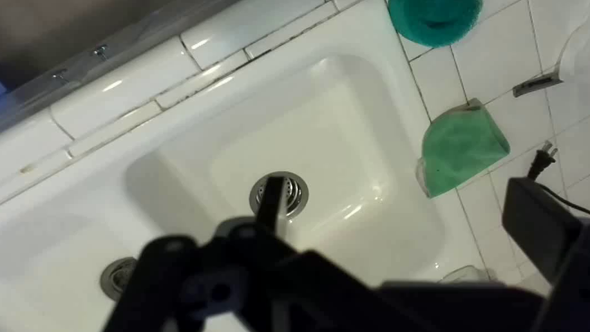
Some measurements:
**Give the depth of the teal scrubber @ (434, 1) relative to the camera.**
43.7 centimeters

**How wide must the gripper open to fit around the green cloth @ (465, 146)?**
11.4 centimeters

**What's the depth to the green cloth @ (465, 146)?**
55.8 centimeters

